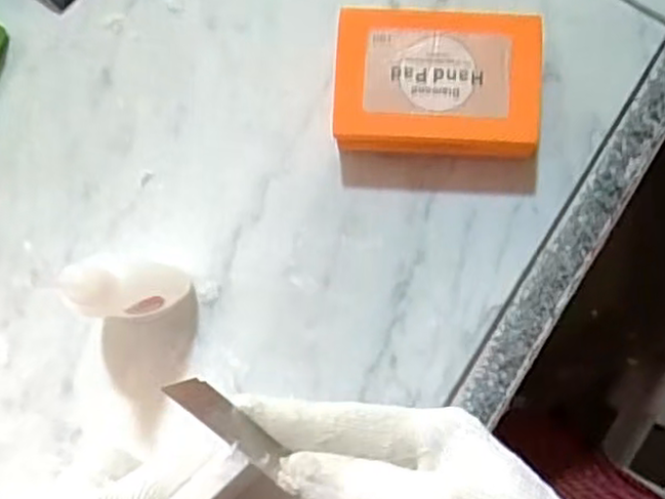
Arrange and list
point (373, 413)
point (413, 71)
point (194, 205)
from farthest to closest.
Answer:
point (194, 205) > point (413, 71) > point (373, 413)

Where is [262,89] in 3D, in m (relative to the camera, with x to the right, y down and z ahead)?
(-0.034, -0.078, 0.373)

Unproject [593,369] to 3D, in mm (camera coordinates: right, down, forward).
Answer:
(402, 185, 1109)

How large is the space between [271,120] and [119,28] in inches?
3.50

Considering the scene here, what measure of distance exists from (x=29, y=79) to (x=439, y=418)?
0.26m

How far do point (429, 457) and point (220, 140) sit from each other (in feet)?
0.60

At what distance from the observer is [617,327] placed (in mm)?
1114

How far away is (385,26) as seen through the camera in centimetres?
33.7

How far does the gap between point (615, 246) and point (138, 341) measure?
3.047 feet

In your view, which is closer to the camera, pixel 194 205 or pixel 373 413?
pixel 373 413

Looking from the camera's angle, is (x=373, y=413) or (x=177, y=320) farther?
(x=177, y=320)

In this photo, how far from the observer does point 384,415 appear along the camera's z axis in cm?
29.0

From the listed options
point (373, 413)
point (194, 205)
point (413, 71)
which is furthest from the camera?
point (194, 205)

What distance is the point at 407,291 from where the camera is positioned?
35.1 centimetres

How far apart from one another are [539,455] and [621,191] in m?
0.34

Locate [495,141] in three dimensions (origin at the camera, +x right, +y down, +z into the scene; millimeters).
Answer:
(73, -49, 331)

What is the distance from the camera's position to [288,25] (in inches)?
14.74

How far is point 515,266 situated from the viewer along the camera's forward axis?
13.71 inches

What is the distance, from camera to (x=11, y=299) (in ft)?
1.21

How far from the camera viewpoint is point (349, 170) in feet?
1.18

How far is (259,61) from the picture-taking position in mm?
374

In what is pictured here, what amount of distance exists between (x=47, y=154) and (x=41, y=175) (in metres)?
0.01

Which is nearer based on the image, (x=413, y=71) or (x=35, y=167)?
(x=413, y=71)
